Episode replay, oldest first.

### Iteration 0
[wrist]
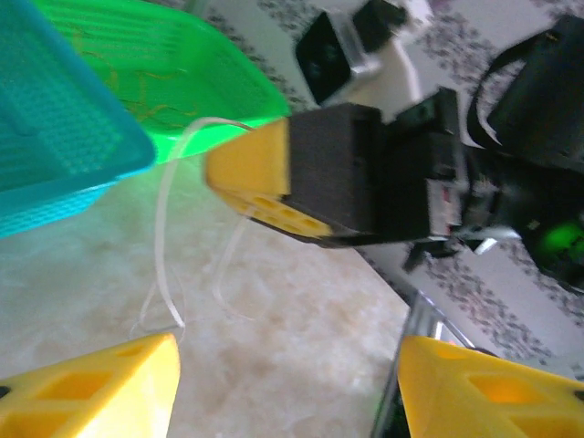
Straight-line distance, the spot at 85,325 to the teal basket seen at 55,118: 218 millimeters.

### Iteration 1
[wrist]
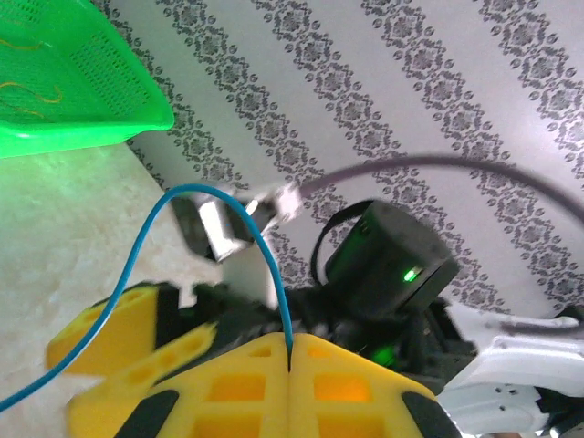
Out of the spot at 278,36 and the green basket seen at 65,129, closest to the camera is the green basket seen at 65,129.

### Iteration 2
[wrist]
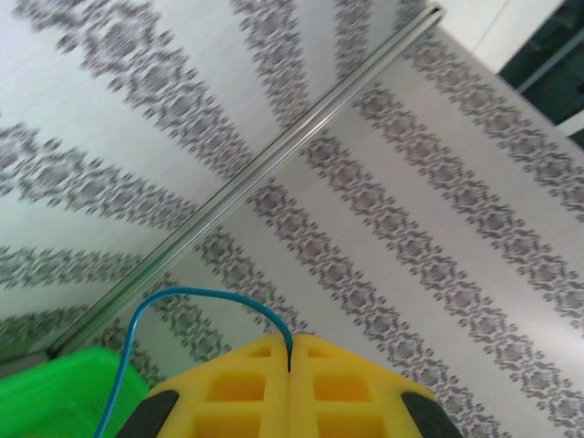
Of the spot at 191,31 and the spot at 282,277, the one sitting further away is the spot at 282,277.
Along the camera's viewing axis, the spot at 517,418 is 592 millimeters out.

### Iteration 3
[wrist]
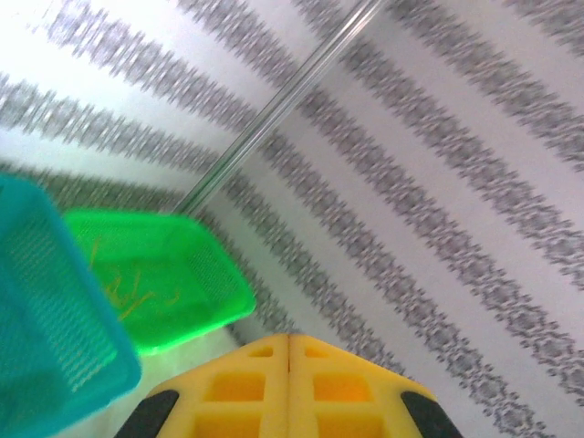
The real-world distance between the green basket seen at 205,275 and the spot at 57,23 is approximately 540 millimeters.
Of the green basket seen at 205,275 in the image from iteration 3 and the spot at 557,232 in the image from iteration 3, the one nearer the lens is the spot at 557,232 in the image from iteration 3.
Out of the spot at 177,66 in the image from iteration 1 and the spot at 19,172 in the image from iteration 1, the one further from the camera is the spot at 177,66 in the image from iteration 1.
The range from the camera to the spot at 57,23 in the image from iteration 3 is 427 millimeters.
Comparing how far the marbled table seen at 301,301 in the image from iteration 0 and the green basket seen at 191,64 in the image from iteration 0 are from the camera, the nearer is the marbled table.
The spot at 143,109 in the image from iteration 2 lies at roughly 358 millimeters from the camera.
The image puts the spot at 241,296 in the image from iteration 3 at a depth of 776 millimeters.
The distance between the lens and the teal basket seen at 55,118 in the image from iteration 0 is 372 millimeters.
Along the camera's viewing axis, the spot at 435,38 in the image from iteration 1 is 562 millimeters out.
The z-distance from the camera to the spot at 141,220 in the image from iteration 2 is 539 millimeters.
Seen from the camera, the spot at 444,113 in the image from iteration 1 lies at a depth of 591 millimeters.
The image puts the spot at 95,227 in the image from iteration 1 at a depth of 447 millimeters.
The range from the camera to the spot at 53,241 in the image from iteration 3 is 499 millimeters.
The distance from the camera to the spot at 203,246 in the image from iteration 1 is 199 millimeters.
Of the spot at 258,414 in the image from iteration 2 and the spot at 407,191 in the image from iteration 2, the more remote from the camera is the spot at 407,191 in the image from iteration 2.
